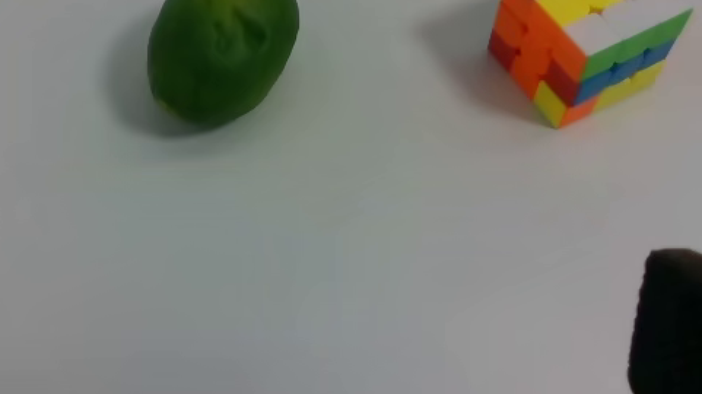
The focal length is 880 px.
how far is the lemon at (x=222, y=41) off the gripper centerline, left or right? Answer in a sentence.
In the left-right direction, the lemon at (x=222, y=41) is displaced from the claw by 0.007 m left.

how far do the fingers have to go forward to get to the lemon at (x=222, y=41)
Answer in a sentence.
Measured along the approach axis, the fingertips are short of the lemon at (x=222, y=41) by 0.201 m.

